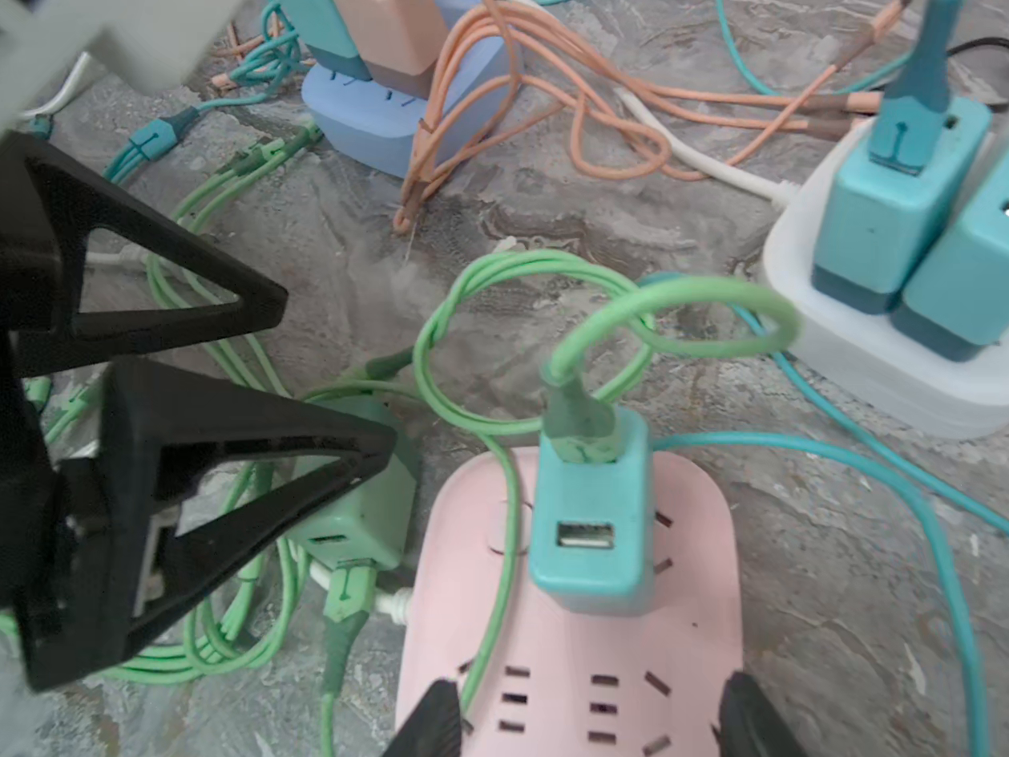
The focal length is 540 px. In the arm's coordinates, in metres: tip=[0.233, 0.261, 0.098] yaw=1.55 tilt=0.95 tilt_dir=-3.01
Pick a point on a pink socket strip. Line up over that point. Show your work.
Pink socket strip: pixel (569, 730)
Where the gripper would land: (615, 700)
Offset right in the picture: about -0.013 m
Offset up in the picture: about -0.007 m
Picture right, in the arm's axes = (cos(yaw), sin(yaw)) = (cos(1.55), sin(1.55)) = (0.021, 1.000)
Picture up, in the arm's axes = (-sin(yaw), cos(yaw)) = (-1.000, 0.021)
Move = offset right * picture right + offset up * picture up = -0.013 * (0.021, 1.000) + (-0.007) * (-1.000, 0.021) = (0.007, -0.013) m
New position = tip + move = (0.233, 0.261) + (0.007, -0.013) = (0.240, 0.248) m
Distance to move = sqrt(0.007^2 + (-0.013)^2) = 0.015 m
Lined up to begin with (within 0.02 m)? 0.015 < 0.02, so yes
